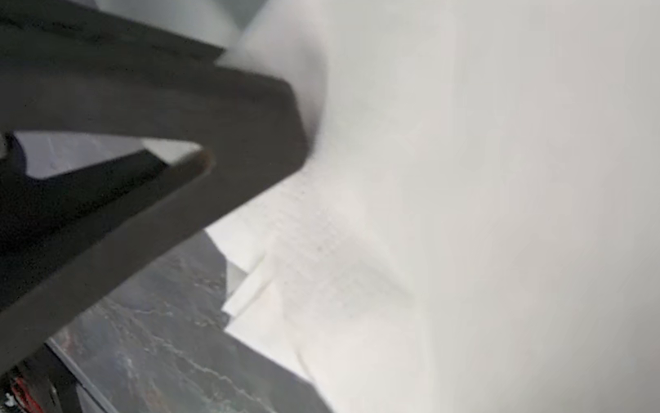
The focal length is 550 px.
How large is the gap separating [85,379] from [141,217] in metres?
0.244

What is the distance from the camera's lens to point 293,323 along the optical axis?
113 millimetres

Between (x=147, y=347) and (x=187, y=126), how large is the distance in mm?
150

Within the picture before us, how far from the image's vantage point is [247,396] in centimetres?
17.0

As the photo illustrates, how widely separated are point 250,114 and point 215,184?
1.5 centimetres

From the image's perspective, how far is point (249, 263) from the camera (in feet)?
0.448

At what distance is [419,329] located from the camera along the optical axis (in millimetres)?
87

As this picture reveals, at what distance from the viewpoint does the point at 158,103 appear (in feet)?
0.294

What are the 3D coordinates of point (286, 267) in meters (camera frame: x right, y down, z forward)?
(-0.007, 0.011, 0.111)

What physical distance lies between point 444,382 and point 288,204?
43mm

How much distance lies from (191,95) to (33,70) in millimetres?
20

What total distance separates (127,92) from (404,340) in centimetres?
5.4

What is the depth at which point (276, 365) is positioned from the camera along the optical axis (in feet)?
0.491

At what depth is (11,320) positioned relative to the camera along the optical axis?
0.353ft

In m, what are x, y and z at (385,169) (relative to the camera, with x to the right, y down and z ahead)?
(0.009, -0.005, 0.082)

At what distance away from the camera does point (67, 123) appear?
9.0cm

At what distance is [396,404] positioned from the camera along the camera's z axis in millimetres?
95

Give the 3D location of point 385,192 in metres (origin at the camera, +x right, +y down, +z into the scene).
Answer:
(0.009, -0.002, 0.084)
